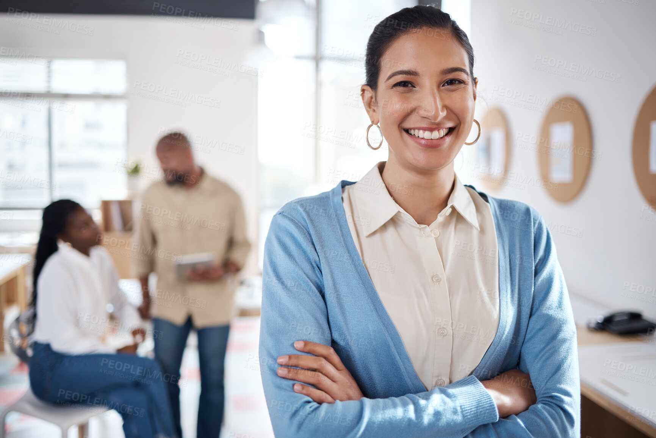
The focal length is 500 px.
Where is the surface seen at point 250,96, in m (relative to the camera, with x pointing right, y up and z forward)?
(-1.02, 1.62, 6.58)

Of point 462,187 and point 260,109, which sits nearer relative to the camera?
point 462,187

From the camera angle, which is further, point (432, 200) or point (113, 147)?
point (113, 147)

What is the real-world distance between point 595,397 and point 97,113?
6733mm

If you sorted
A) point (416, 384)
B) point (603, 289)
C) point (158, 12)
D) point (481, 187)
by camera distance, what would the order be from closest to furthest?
1. point (416, 384)
2. point (603, 289)
3. point (481, 187)
4. point (158, 12)

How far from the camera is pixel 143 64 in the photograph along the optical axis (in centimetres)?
651

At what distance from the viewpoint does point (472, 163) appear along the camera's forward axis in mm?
4348

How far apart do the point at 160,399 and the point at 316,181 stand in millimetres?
4777

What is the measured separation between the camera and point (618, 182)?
8.11 ft

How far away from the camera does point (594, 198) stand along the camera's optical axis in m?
2.67

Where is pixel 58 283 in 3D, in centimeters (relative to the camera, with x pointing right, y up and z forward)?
(-121, -29, 223)

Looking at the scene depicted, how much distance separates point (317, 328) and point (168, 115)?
6156 millimetres

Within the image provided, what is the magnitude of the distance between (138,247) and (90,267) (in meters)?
0.32

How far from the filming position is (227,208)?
280 cm

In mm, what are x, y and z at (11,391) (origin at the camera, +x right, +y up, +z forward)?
(-2189, -1191, 3434)

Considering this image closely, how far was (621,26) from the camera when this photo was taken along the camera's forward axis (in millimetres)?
2393

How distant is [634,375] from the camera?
1802 mm

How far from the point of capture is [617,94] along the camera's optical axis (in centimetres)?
246

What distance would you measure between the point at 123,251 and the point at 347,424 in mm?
5194

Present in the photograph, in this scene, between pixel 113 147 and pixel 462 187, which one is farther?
pixel 113 147

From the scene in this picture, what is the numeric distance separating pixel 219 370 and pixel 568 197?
2193 millimetres

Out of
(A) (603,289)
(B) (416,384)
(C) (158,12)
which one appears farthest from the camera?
(C) (158,12)

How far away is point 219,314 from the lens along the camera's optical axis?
2.64m
